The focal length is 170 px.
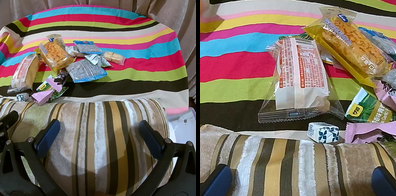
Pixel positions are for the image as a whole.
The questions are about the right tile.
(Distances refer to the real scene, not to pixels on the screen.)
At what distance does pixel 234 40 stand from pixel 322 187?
0.293 m

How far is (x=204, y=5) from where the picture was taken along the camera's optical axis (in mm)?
320

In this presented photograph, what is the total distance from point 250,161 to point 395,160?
10.4 cm

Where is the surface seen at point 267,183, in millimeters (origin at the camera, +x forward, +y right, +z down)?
(91, -19, 51)

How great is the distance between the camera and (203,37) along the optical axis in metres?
0.298

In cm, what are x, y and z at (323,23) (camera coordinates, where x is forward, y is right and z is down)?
(20.4, 3.3, -9.9)

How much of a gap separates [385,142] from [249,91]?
0.168 meters

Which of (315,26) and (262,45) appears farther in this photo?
(262,45)

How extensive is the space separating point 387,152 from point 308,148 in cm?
6.2

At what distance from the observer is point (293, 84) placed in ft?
0.497

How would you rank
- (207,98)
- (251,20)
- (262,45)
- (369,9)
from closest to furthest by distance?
(207,98), (262,45), (251,20), (369,9)

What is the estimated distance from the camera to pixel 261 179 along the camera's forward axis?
3.67 inches

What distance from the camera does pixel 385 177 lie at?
3.10 inches

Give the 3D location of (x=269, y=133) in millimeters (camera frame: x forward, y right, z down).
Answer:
(166, -29, 36)

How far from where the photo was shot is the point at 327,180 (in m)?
0.092

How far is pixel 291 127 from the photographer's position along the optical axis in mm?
179

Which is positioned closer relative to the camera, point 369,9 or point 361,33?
point 361,33

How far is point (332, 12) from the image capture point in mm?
226

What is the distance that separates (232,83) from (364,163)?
0.191 metres

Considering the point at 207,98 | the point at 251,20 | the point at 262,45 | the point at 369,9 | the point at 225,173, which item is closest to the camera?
the point at 225,173

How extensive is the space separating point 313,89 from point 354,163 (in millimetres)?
77

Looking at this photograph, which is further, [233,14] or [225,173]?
[233,14]

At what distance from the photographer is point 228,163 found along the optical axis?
10.1 cm
